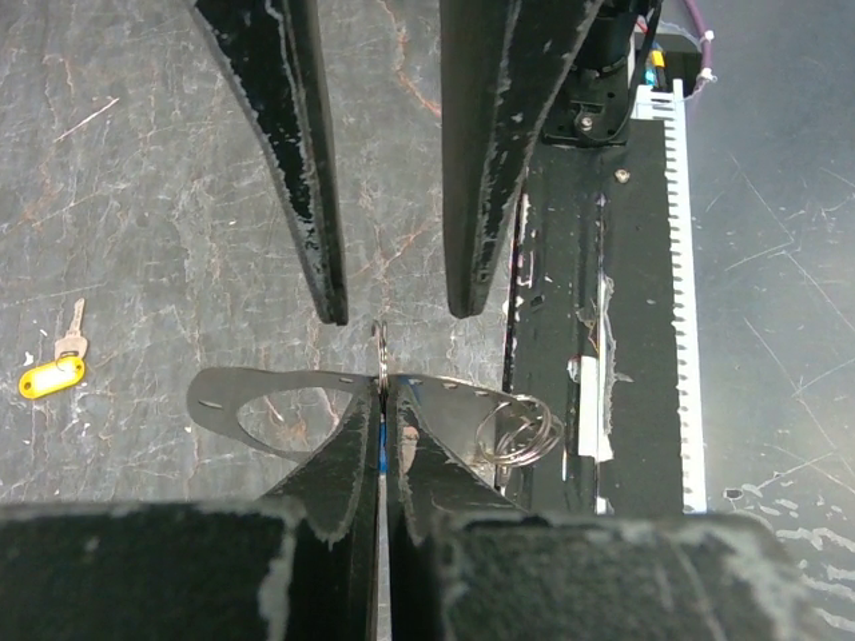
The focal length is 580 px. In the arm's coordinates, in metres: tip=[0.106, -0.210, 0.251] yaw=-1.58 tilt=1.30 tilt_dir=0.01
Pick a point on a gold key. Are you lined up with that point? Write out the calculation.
Gold key: pixel (72, 343)
Spot straight below the gripper: (383, 394)
Offset right in the image ≈ -0.255 m
Offset up in the image ≈ 0.119 m
Image right, in the arm's axes = (cos(yaw), sin(yaw)) = (cos(-1.58), sin(-1.58)) = (-0.009, -1.000)
Image up, in the arm's axes = (-sin(yaw), cos(yaw)) = (1.000, -0.009)
Move = offset right × image right + offset up × image up = -0.255 × (-0.009, -1.000) + 0.119 × (1.000, -0.009) = (0.121, 0.254) m
New position = tip + move = (0.106, -0.210) + (0.121, 0.254) = (0.227, 0.044) m
Distance to move = √(0.121² + 0.254²) = 0.281 m
Lined up (within 0.02 m)? 0.281 ≥ 0.02, so no
